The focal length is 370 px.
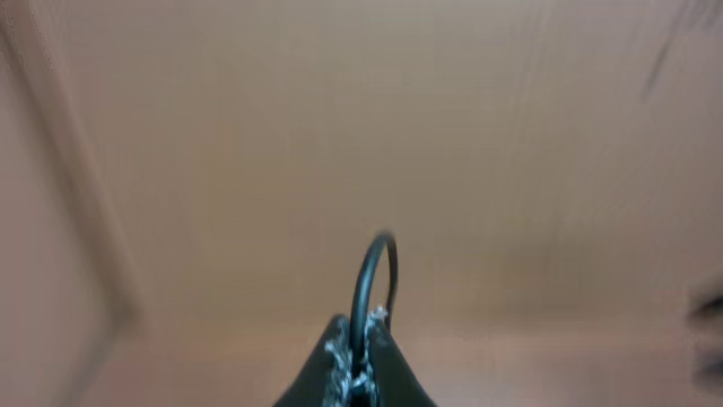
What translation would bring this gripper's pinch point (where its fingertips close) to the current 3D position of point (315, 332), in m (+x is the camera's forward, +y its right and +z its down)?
(0.695, -0.101, 0.243)

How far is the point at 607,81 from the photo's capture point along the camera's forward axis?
1.785 feet

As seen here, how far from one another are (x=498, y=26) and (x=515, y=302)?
54.2 cm

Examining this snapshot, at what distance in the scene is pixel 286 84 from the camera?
52.8 centimetres

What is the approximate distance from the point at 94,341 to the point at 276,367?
365 millimetres

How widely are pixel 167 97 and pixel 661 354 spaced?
1.060 m

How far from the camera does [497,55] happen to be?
1.706 feet

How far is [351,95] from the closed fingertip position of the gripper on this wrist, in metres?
0.485

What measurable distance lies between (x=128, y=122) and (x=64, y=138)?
0.107 m

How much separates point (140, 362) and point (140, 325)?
2.97 inches

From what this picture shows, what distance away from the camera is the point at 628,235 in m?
0.694

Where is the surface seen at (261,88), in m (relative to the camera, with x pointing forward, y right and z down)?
(0.529, -0.146, -0.167)

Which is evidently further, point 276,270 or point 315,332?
point 315,332

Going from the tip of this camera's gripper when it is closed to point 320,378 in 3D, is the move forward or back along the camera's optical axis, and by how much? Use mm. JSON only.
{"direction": "back", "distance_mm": 32}

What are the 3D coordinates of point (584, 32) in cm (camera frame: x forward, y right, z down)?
(50.9, 31.0, -24.1)

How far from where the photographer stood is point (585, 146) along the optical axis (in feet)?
1.954

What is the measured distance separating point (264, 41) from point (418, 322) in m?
0.611

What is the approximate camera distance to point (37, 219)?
591 millimetres

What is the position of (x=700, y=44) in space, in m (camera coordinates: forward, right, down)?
(0.522, 0.484, -0.228)

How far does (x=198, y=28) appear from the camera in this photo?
489 mm

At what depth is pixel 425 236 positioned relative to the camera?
0.673 m

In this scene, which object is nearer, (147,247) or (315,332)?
(147,247)

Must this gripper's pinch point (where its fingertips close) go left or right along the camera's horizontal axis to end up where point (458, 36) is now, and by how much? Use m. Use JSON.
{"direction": "right", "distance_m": 0.132}

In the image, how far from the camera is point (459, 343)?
0.781 m
